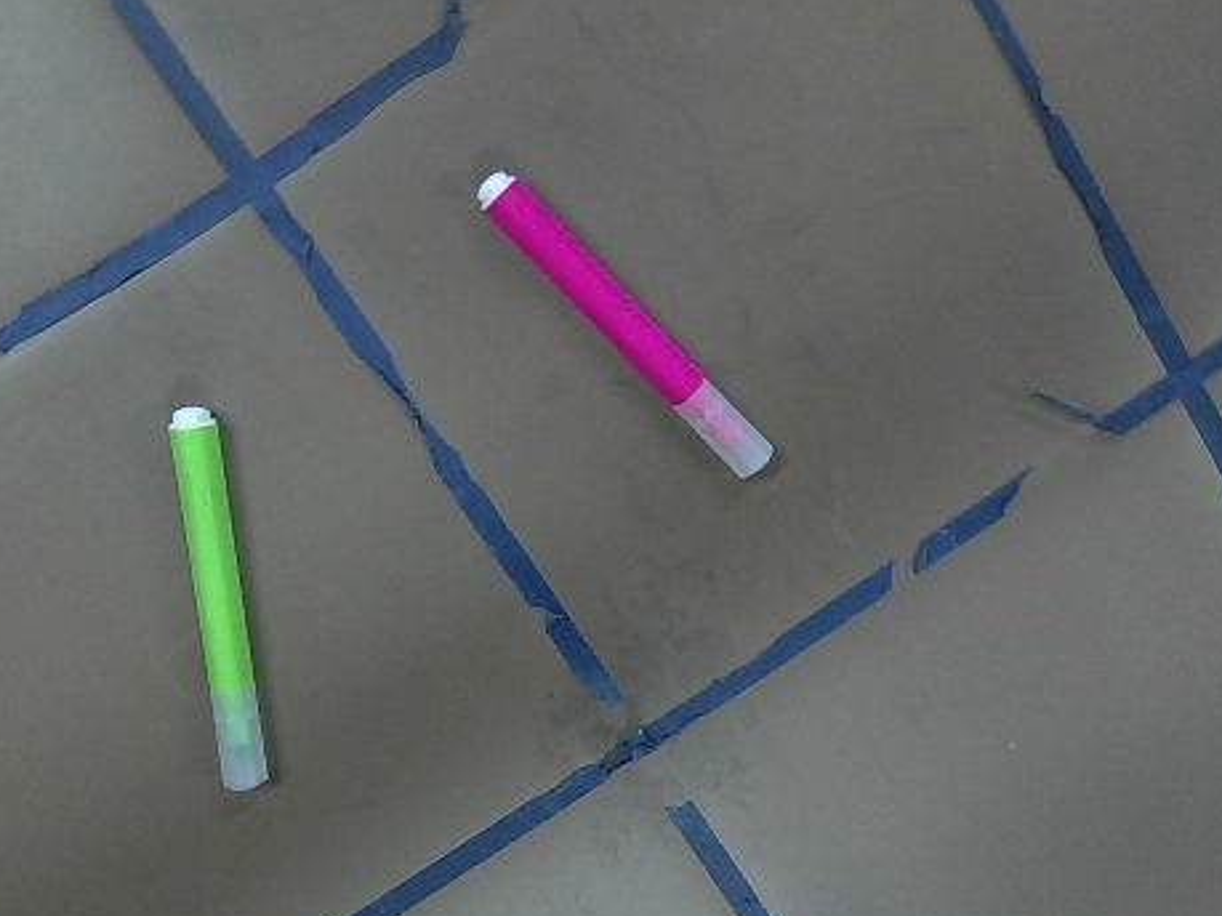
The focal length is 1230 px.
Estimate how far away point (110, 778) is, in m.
0.436
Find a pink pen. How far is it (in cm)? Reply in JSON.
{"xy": [509, 201], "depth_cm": 40.4}
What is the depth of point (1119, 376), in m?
0.445
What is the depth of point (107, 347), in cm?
41.1
